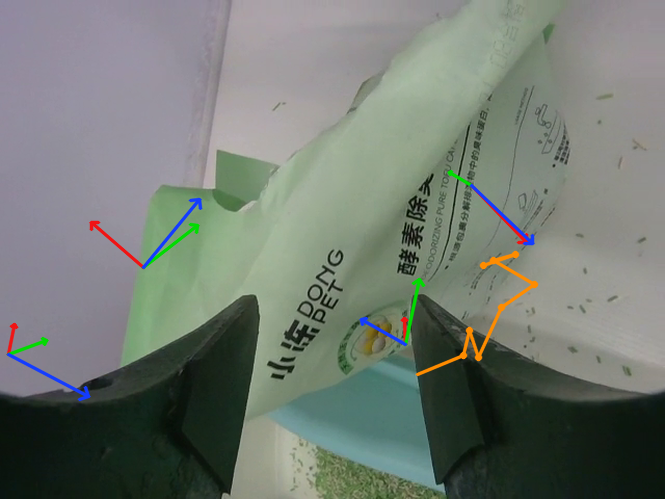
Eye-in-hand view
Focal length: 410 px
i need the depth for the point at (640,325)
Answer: ~27.1 centimetres
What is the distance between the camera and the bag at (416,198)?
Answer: ~18.4 centimetres
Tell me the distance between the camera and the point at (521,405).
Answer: ~6.0 centimetres
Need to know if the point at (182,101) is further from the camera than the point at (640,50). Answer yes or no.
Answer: yes
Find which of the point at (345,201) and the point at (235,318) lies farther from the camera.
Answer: the point at (345,201)
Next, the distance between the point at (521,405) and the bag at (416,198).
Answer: ~13.3 centimetres
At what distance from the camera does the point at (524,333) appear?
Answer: ~32.2 centimetres
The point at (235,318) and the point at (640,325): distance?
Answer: ~28.3 centimetres
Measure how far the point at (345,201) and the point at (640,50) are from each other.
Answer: ~24.6 centimetres
